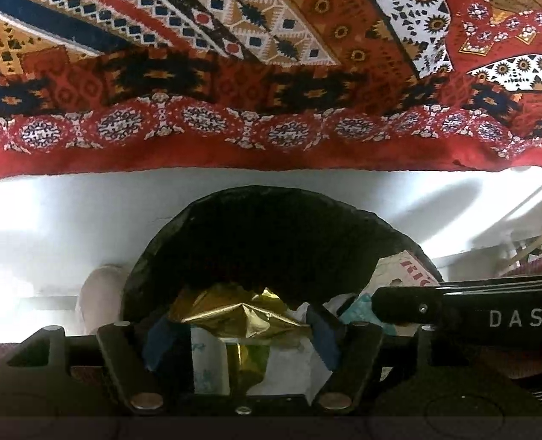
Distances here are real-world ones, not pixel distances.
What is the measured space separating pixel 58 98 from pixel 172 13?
0.255 ft

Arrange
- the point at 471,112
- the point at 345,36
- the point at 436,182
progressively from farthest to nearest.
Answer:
the point at 436,182
the point at 471,112
the point at 345,36

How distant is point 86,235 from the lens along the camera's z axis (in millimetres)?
326

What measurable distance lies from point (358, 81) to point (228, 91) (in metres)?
0.079

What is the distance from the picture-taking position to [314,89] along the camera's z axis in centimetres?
17.6

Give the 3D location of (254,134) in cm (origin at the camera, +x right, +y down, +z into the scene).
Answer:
(-1.0, -5.5, 19.9)

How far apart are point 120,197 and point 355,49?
9.14 inches

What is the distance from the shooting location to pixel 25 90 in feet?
0.405

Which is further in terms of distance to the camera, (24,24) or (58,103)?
(58,103)

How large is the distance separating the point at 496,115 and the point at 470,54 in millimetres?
93

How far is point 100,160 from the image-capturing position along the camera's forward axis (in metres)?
0.185

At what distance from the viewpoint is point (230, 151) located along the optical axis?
21.1 cm

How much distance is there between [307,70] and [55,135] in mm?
154

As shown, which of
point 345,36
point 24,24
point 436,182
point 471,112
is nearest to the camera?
point 24,24

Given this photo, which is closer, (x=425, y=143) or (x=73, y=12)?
(x=73, y=12)

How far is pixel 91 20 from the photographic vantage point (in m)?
0.108

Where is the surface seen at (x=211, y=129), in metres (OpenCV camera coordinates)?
(-0.037, -0.057, 0.192)

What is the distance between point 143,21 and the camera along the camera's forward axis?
120 mm

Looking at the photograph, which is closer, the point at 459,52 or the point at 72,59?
the point at 72,59

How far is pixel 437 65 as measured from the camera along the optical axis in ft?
0.572

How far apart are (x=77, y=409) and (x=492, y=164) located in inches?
15.11

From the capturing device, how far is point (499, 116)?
231 millimetres

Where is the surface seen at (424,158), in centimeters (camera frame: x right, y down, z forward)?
(14.2, -5.7, 26.7)
